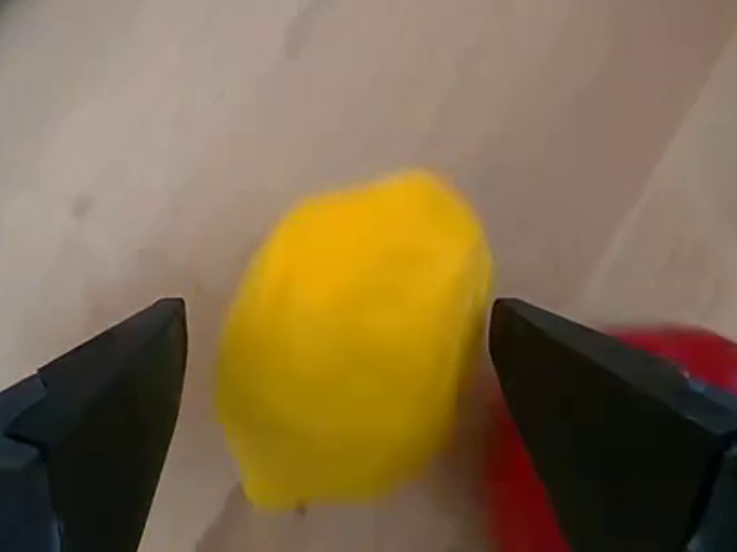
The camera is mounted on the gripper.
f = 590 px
The gripper is lined up with the glossy red tomato once it moves 0.07 m to the right and 0.01 m down.
The image puts the glossy red tomato at a depth of 0.12 m.
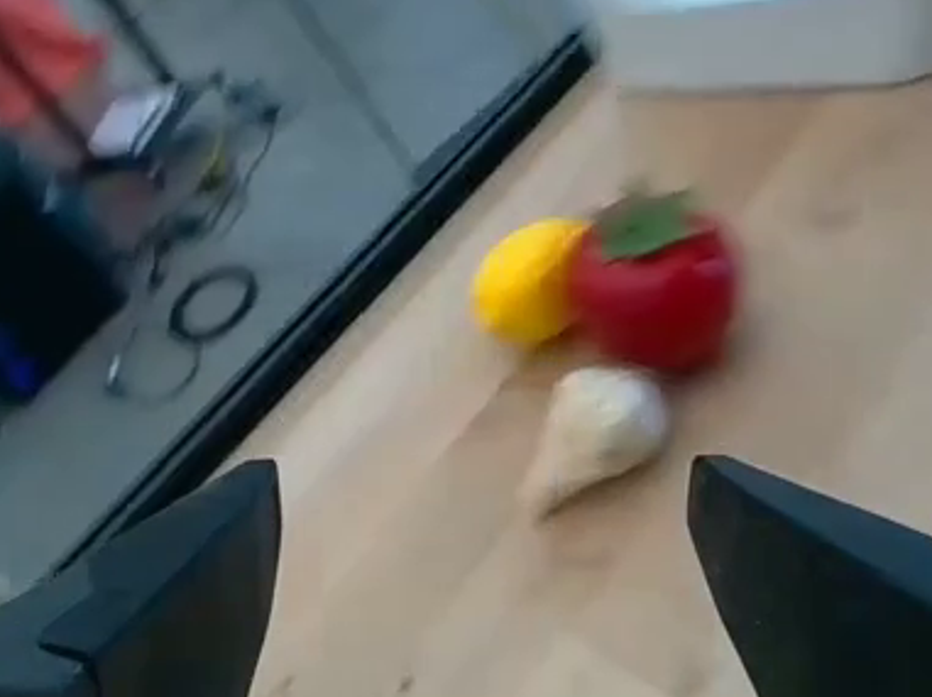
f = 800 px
The image puts the red tomato near 649,299 at a depth of 0.29 m.
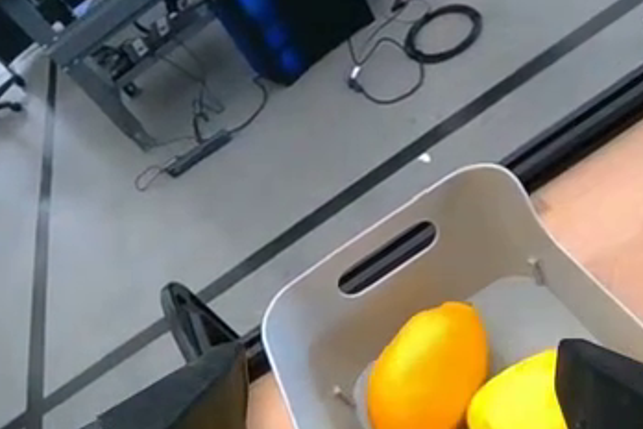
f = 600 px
The image puts the yellow lemon near 431,368 at a depth of 0.27 m.
